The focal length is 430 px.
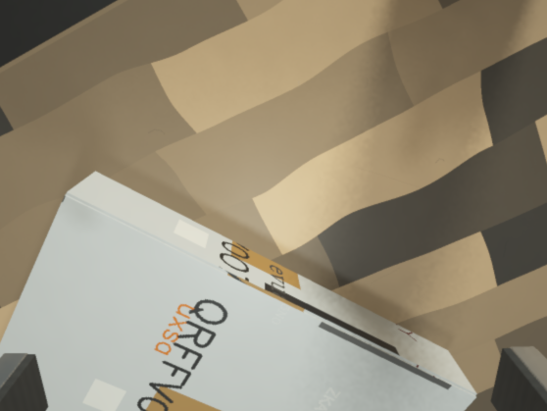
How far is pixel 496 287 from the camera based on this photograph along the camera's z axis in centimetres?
20.0

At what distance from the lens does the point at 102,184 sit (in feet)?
0.546

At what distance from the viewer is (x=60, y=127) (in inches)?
6.60

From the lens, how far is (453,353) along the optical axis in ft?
0.693

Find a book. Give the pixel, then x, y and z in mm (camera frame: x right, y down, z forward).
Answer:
(213, 358), at (-24, 61, 170)

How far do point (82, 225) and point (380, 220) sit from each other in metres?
0.119

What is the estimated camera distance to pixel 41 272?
155 millimetres

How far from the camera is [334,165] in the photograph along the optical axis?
0.178 metres

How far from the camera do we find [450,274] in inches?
7.74

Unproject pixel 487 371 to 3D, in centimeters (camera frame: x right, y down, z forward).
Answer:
(10.7, 8.3, 21.6)

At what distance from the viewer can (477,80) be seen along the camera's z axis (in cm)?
16.9

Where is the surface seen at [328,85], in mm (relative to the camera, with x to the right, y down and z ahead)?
(21, -46, 167)

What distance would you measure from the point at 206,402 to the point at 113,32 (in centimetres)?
15.0
